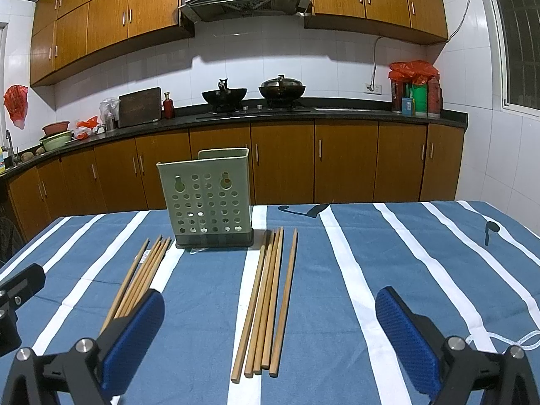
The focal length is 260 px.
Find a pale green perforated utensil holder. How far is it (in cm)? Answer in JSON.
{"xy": [206, 190], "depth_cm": 35.8}
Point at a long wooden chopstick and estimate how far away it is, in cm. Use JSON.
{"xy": [130, 272], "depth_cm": 33.1}
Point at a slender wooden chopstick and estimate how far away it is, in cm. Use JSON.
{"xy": [273, 370], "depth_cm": 20.0}
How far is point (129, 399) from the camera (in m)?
0.162
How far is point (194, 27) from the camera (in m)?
1.569
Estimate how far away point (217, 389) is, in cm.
18.4
